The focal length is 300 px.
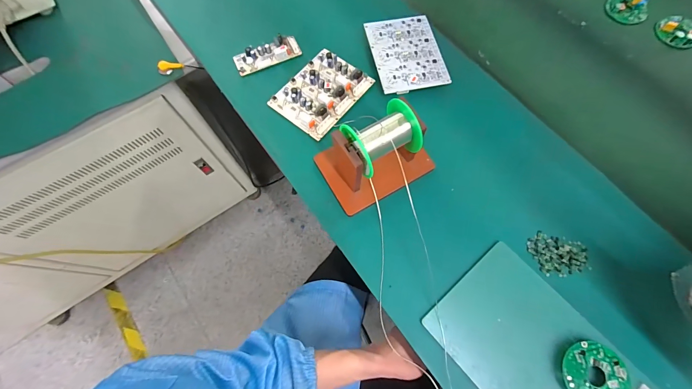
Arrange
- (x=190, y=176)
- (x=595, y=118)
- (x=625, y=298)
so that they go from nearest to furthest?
1. (x=625, y=298)
2. (x=595, y=118)
3. (x=190, y=176)

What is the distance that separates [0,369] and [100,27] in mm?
1210

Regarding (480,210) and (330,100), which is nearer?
(480,210)

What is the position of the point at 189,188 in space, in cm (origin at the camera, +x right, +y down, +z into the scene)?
(-44.5, -1.8, 84.1)

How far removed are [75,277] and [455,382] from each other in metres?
1.08

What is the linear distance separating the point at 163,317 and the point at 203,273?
0.602ft

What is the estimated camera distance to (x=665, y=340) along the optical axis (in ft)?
1.08

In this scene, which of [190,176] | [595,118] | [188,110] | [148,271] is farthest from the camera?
[148,271]

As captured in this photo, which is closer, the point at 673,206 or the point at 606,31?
the point at 673,206

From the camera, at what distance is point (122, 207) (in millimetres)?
740

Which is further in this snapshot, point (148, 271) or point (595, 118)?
point (148, 271)

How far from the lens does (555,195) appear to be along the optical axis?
0.39 metres

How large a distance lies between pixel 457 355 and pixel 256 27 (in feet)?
1.86

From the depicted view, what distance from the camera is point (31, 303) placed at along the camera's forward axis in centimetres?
87.1

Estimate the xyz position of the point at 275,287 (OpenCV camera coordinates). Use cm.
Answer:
(-25.5, 33.5, 106.5)

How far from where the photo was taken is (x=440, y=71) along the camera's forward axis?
44.9cm

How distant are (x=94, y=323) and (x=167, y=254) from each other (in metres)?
0.31

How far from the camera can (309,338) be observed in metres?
0.49

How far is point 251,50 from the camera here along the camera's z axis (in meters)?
0.47

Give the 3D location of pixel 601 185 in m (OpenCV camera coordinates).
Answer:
(0.340, -0.012, 0.393)

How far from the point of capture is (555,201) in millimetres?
389

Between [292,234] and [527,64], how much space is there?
2.961ft

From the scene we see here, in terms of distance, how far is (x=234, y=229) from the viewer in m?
1.14
